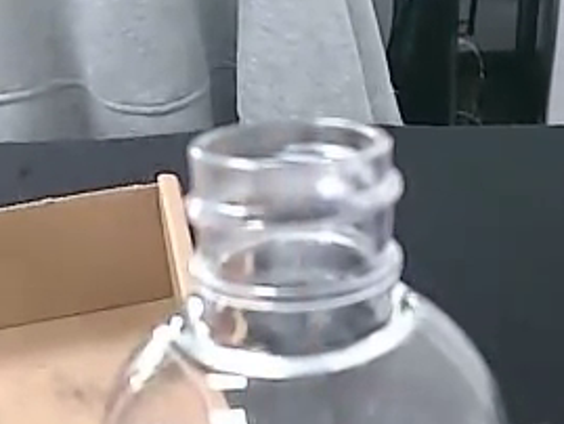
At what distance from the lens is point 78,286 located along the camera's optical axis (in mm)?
341

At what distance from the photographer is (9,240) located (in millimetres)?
330

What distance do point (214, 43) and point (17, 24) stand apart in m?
0.109

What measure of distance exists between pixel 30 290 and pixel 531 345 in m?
0.174

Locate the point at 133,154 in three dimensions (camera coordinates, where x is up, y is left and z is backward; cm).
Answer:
(2.6, 6.7, -43.6)

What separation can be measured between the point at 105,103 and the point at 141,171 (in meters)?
0.154

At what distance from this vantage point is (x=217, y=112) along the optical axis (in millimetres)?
568

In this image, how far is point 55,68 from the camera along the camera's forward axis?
0.565m

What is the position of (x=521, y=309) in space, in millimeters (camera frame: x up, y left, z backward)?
(-33, -81, -320)

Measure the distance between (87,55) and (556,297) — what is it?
13.04 inches

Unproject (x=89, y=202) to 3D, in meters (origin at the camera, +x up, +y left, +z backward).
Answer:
(0.003, 0.066, -0.327)

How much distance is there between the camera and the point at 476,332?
0.314 metres

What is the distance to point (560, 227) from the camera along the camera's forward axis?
355 mm

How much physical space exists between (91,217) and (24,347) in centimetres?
5.2

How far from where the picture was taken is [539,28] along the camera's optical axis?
1.070 metres

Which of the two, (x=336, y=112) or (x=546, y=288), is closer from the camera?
(x=546, y=288)

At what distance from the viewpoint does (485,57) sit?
111.7cm

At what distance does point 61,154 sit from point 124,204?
12.6cm

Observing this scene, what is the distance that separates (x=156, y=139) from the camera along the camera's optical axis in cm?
44.5
